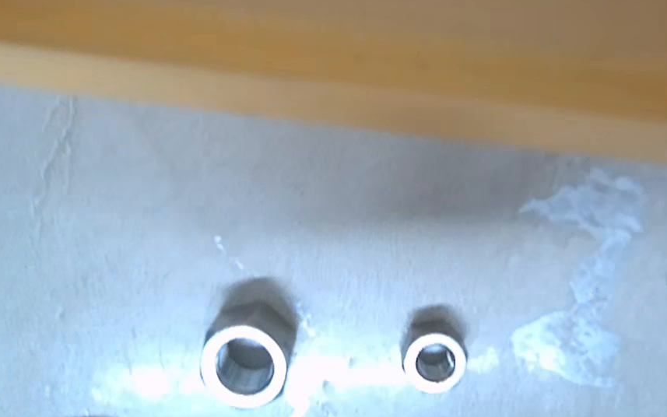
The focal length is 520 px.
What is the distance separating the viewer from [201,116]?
0.146 meters

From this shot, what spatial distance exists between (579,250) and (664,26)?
0.058 metres

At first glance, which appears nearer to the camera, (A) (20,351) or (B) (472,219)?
(B) (472,219)

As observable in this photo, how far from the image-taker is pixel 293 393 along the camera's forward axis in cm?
16.3

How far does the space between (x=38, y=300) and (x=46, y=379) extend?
2.4 cm

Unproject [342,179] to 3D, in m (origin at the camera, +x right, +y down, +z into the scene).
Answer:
(0.003, -0.008, 0.147)

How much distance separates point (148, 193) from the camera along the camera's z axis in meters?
0.152

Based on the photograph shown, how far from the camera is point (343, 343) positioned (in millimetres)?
158

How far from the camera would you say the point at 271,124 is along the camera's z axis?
0.145m

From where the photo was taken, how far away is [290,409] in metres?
0.164

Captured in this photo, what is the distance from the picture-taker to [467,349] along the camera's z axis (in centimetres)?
15.6

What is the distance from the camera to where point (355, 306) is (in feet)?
0.509

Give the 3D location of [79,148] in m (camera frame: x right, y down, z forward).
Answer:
(-0.071, -0.016, 0.151)

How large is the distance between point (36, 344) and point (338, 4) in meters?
0.131

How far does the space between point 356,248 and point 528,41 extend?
69 mm

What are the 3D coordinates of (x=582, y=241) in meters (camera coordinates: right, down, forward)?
(0.071, 0.009, 0.145)

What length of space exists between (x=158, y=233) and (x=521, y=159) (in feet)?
0.343

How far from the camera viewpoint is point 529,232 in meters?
0.146
